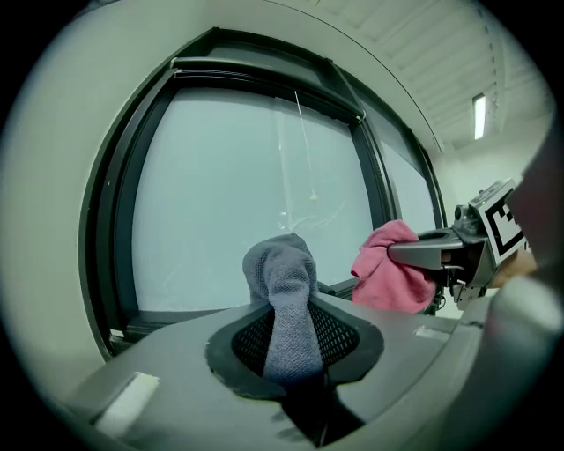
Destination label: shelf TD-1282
### The spot at pixel (x=289, y=220) closer than 20 cm to the lens? (Y/N)
N.

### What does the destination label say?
The destination label says shelf TD-1282.

### Which of the grey-blue cloth at (x=284, y=300) and the pink cloth at (x=391, y=269) is the camera farther from?
The pink cloth.

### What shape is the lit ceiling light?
A long, thin rectangle

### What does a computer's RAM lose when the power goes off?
The data stored in it

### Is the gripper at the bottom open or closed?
The gripper looks closed on a piece of fabric.

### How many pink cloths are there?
Just one

